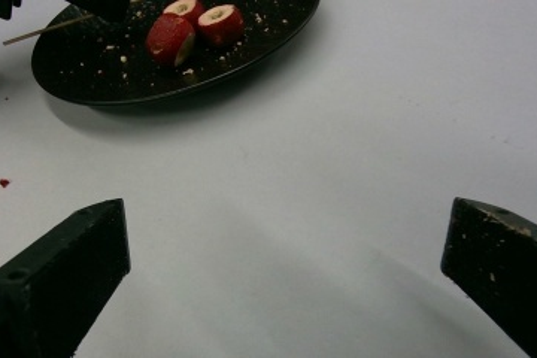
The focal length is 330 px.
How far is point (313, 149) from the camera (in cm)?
16.0
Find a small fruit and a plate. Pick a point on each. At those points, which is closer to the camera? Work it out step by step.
Small fruit: pixel (170, 39), depth ≈ 18.5 cm
Plate: pixel (96, 69), depth ≈ 21.8 cm
Compare the depths: 18.5 < 21.8
Closer: small fruit
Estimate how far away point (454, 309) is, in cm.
10.7
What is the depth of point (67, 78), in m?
0.208
